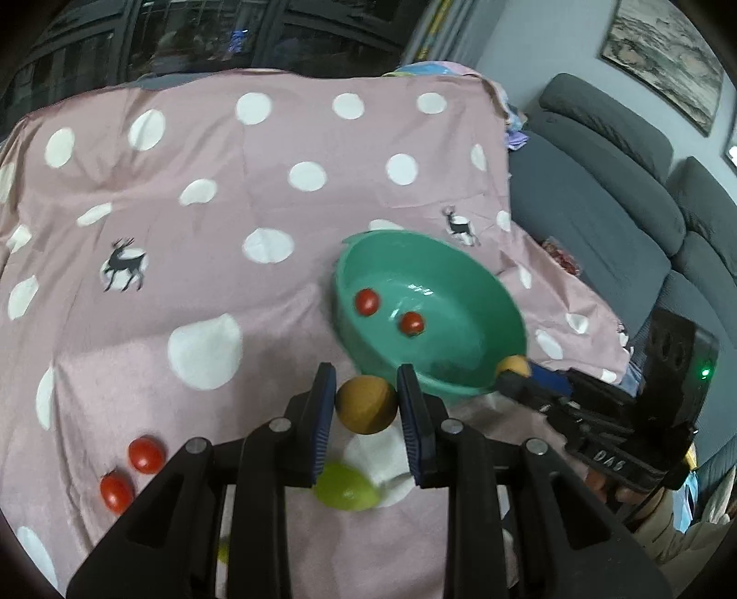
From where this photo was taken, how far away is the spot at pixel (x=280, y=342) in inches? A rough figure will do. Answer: That's 10 inches.
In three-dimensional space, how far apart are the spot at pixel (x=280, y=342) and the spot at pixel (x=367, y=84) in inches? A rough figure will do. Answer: ~23 inches
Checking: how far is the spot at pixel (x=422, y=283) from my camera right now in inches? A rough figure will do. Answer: 14 inches, roughly.
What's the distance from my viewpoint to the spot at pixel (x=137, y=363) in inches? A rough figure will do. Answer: It's about 7 inches away.
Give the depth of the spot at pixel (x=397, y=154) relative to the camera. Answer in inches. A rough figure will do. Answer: About 21 inches from the camera.
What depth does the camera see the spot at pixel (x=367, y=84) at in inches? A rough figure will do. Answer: Maybe 19 inches.
